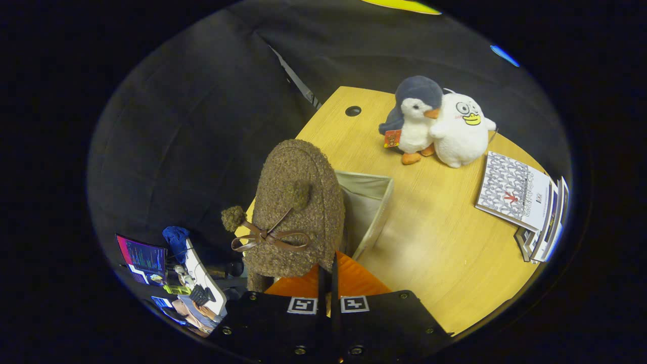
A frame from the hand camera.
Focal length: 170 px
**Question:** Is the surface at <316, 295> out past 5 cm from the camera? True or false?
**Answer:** True

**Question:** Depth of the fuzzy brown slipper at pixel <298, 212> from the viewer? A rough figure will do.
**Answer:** 12 cm

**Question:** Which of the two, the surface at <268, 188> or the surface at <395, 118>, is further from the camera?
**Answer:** The surface at <395, 118>

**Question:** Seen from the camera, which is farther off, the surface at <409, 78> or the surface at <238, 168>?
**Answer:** The surface at <238, 168>

